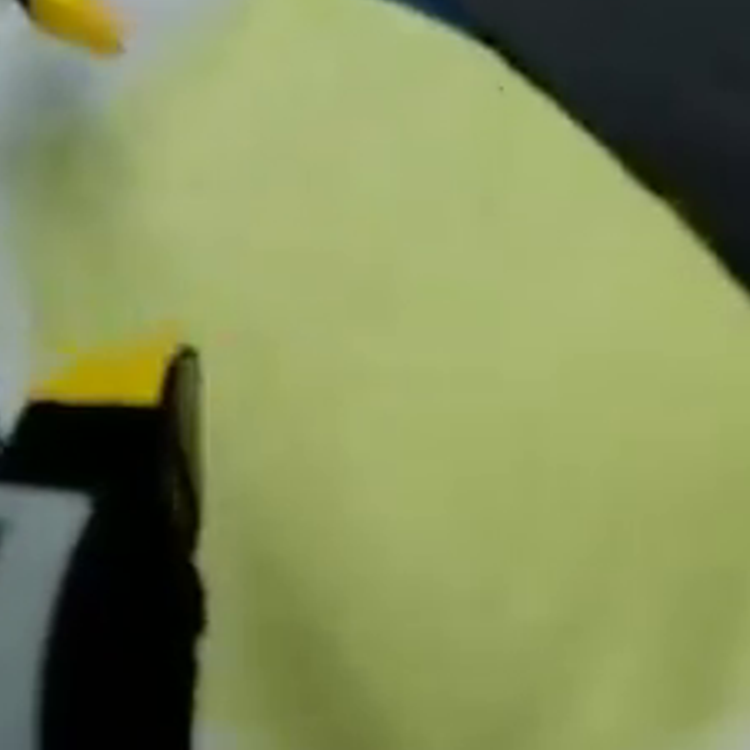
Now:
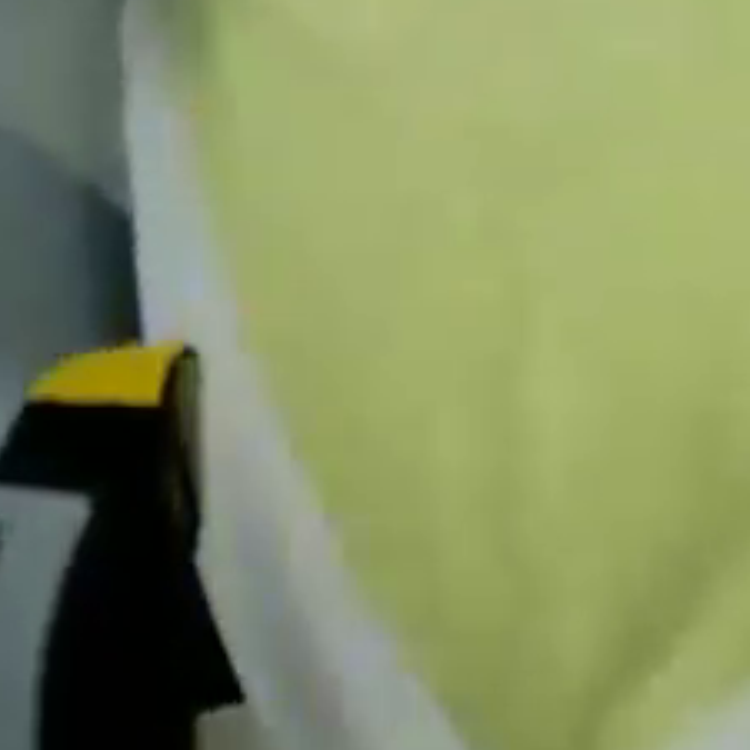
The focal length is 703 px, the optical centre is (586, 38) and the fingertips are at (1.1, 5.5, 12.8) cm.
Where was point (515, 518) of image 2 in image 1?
[357, 667]
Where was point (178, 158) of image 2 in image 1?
[31, 345]
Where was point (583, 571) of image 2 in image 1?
[426, 715]
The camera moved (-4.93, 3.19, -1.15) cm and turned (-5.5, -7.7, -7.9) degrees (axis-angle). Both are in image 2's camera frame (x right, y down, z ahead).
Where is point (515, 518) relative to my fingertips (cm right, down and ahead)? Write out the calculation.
In image 1: (357, 667)
Lens distortion: too large to triangulate
Estimated depth ≈ 13.3 cm
Right of the camera ≈ -1.6 cm
Down from the camera ≈ 11.0 cm
From the fingertips = (right, down, depth) - fingertips = (-1.6, 11.0, 13.3) - (1.1, 5.5, 12.8) = (-2.7, 5.5, 0.5) cm
Between the fingers? no
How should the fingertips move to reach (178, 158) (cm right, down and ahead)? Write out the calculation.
In image 1: (31, 345)
Lens distortion: too large to triangulate
Estimated depth ≈ 23.0 cm
Right of the camera ≈ -15.4 cm
Down from the camera ≈ 4.5 cm
From the fingertips = (right, down, depth) - fingertips = (-15.4, 4.5, 23.0) - (1.1, 5.5, 12.8) = (-16.5, -1.0, 10.2) cm
Between the fingers? no
